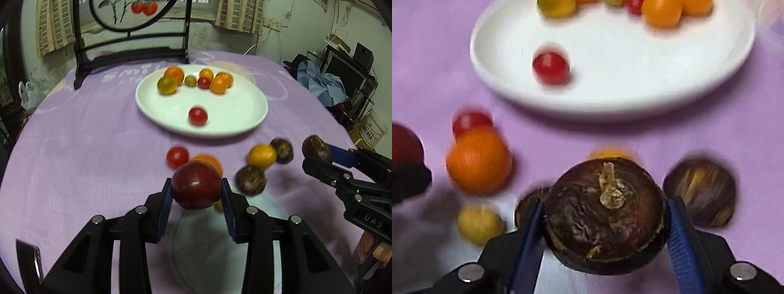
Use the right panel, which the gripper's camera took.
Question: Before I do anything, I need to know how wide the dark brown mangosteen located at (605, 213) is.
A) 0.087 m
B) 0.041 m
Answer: B

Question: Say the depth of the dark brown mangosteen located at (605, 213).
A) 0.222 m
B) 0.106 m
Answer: B

